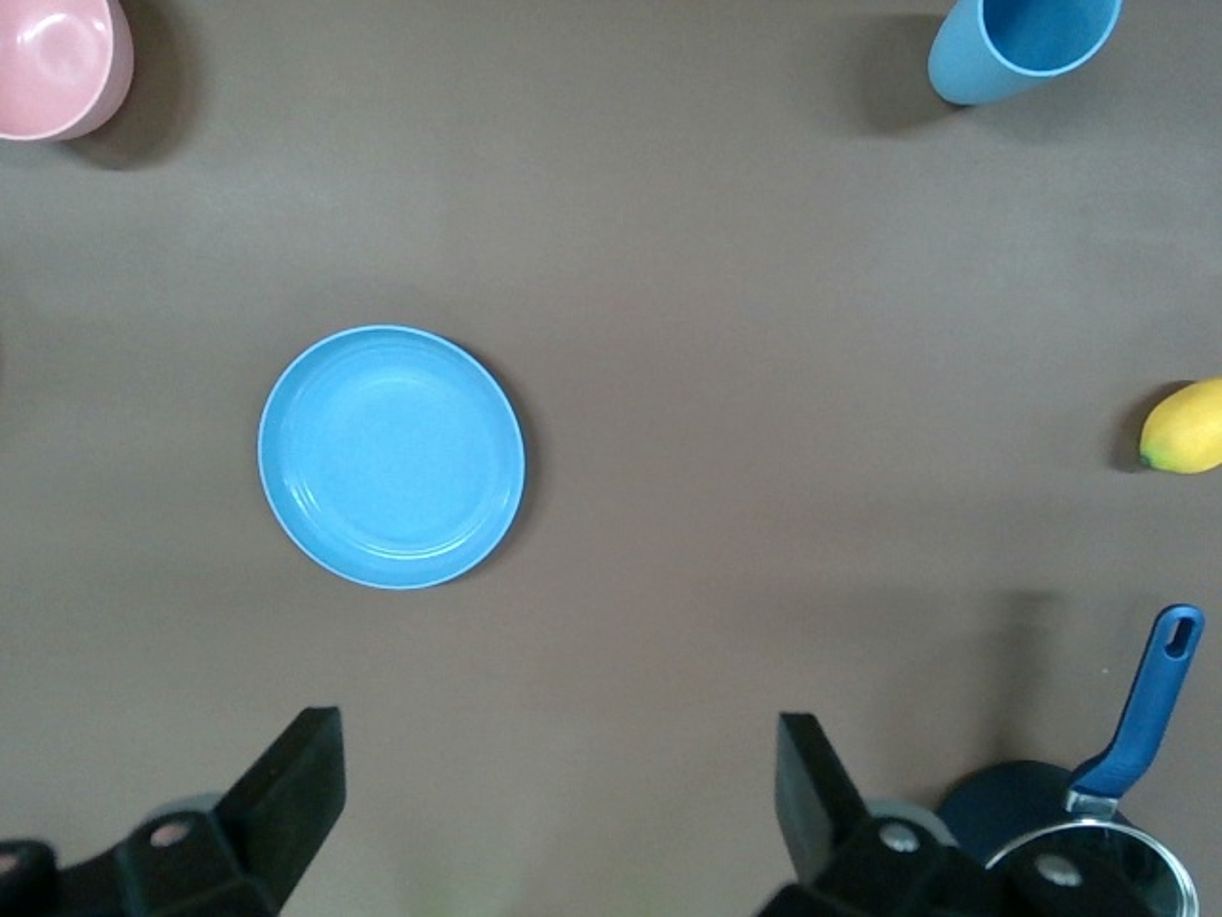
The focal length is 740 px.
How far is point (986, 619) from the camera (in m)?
0.58
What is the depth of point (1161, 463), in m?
0.53
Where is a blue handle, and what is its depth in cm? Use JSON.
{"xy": [1137, 730], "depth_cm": 50.4}
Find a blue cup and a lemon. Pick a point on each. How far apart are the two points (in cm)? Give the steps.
Blue cup: at (1024, 48), depth ≈ 48.3 cm
Lemon: at (1184, 421), depth ≈ 51.3 cm
Offset in the image plane ≈ 27.6 cm
Depth offset = 51.3 - 48.3 = 3.0 cm
Distance = √(offset in the image plane² + depth offset²) = √(27.6² + 3.0²) = 27.8 cm
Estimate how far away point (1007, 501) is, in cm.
56.6
